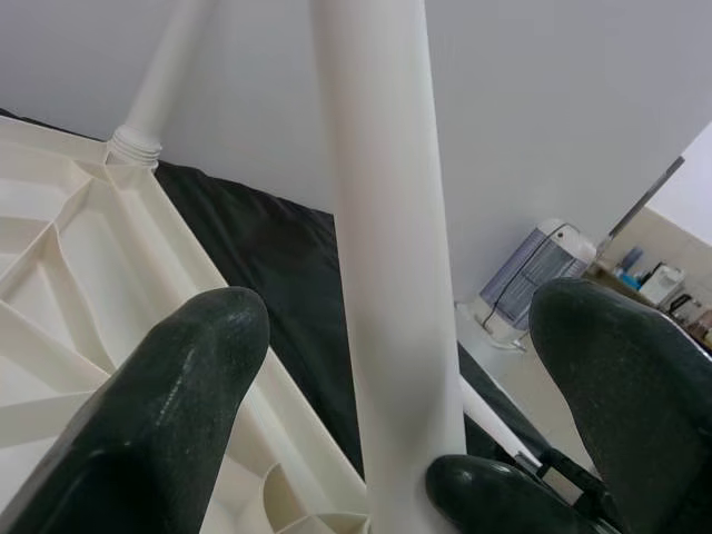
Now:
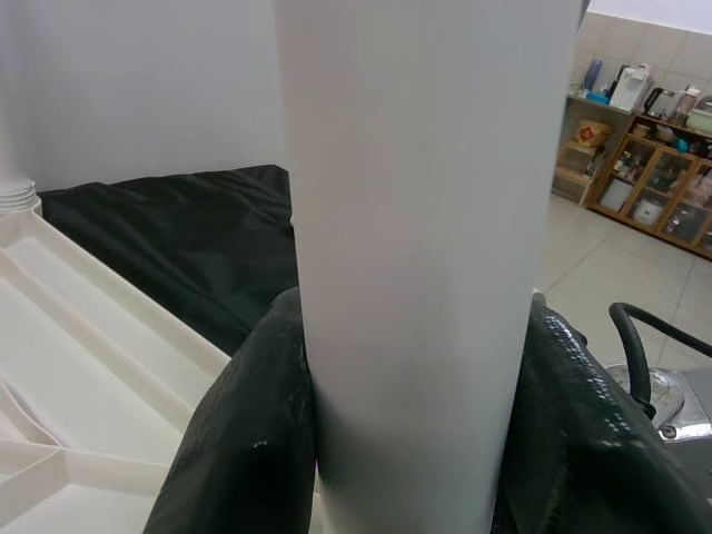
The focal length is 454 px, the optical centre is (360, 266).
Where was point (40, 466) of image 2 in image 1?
hidden
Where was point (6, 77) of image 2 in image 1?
[178, 57]
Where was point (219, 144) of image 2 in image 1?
[308, 182]
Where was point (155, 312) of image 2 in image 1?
hidden
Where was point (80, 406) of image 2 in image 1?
hidden
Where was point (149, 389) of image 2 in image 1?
hidden
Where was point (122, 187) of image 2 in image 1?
[217, 183]
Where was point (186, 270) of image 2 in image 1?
[255, 277]
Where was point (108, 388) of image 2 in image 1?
hidden
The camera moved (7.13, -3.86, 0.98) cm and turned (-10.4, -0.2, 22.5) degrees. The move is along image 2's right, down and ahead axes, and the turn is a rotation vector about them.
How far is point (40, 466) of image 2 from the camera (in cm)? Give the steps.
Same point in image 1: hidden, so can't triangulate
Estimated depth ≈ 27.1 cm
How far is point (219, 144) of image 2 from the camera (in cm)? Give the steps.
Same point in image 1: (308, 182)
Lens distortion: small
Without the rotation = (308, 182) rotated by (10.4, 0.2, -22.5) degrees = (261, 123)
Parallax in x = 261 - 219 = 42 px
Pixels from centre = 261 - 360 = -99 px
Depth = (focal length × move right - pixels from centre × move ahead) / parallax = (454 × 7.13 - (-99) × 0.98) / 42 = (3237.02 - (-97.02)) / 42 = 3334.04 / 42 = 79.4 cm
